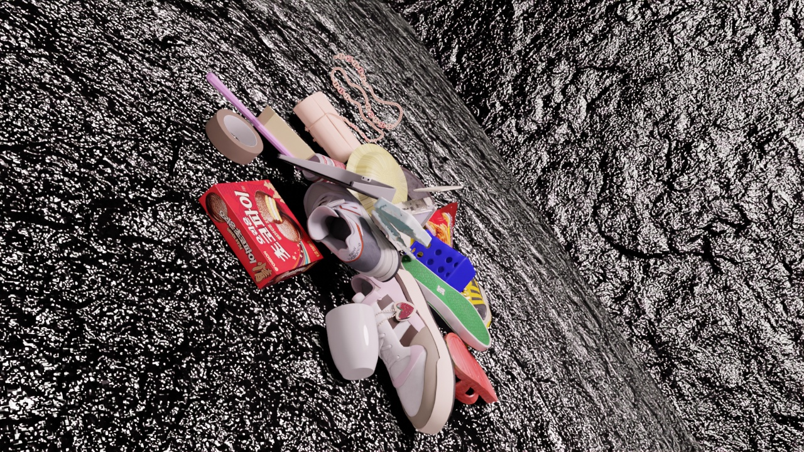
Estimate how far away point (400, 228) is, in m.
0.93
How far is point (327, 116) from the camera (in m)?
1.16
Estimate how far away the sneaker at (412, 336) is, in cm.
88.6
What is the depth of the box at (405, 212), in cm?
111.0
